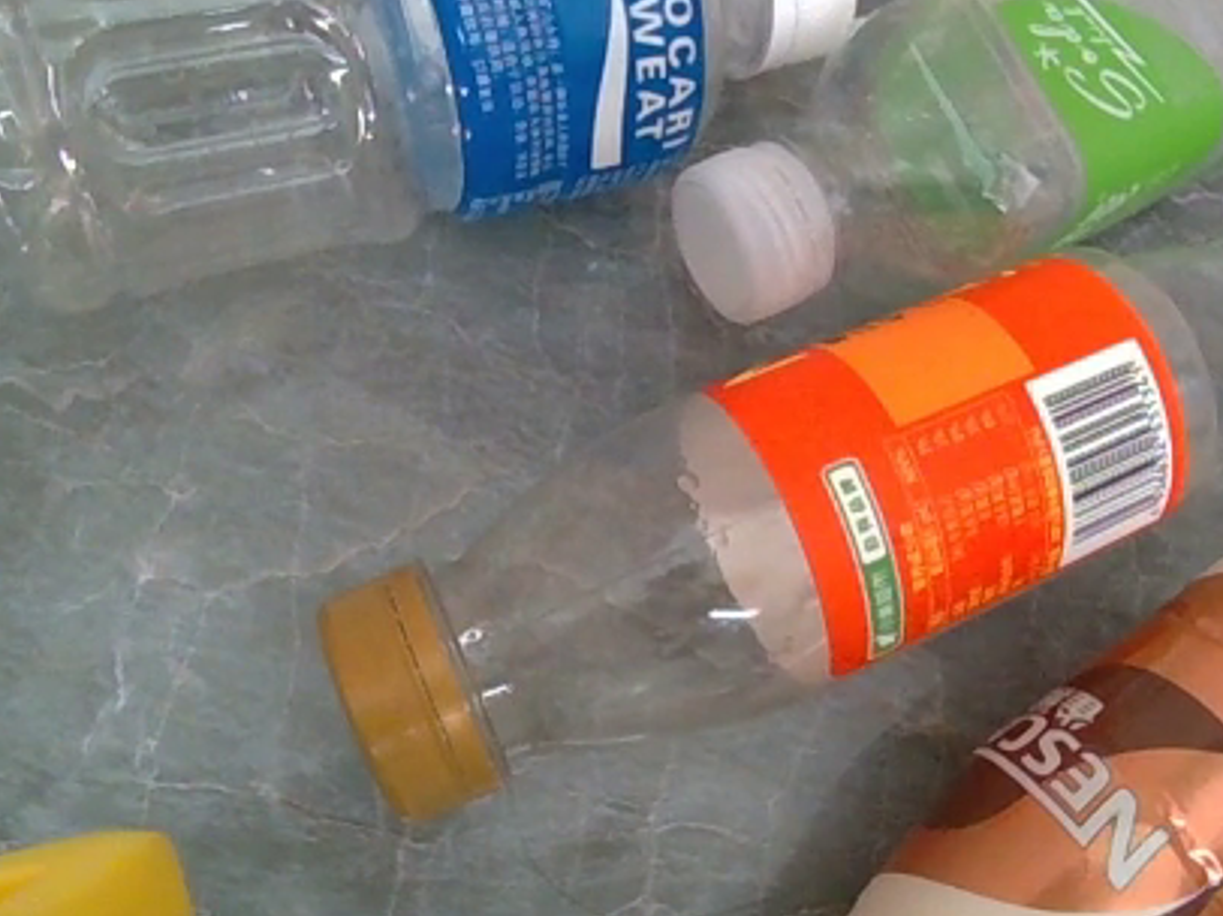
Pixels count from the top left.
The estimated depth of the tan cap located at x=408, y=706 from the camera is 176 mm.
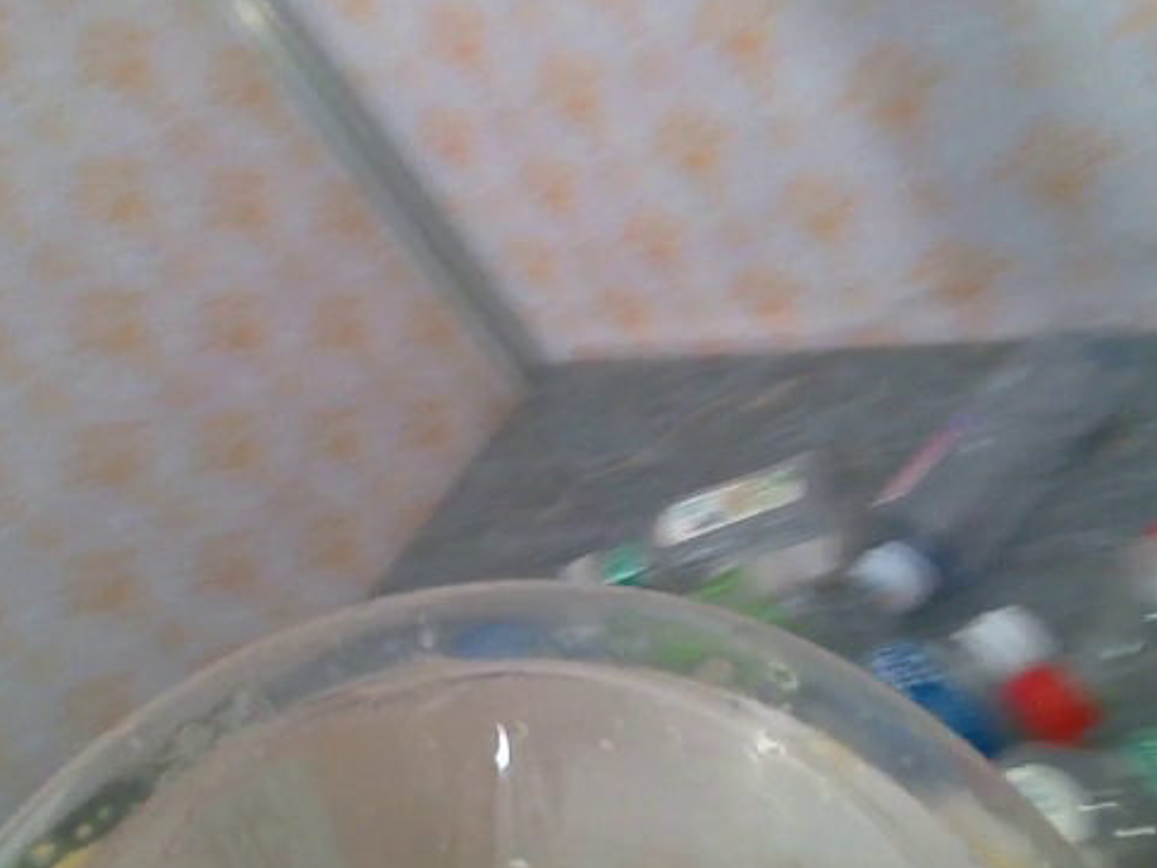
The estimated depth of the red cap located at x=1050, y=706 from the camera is 350 mm.
